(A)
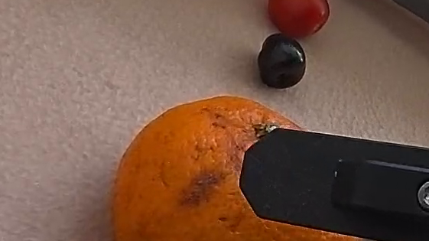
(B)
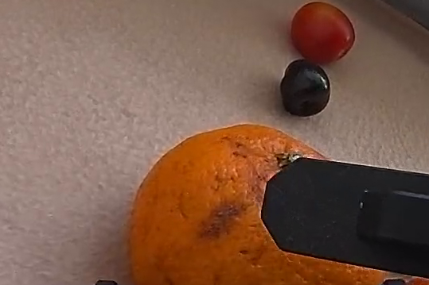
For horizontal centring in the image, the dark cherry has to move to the left.
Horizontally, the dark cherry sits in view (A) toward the right.
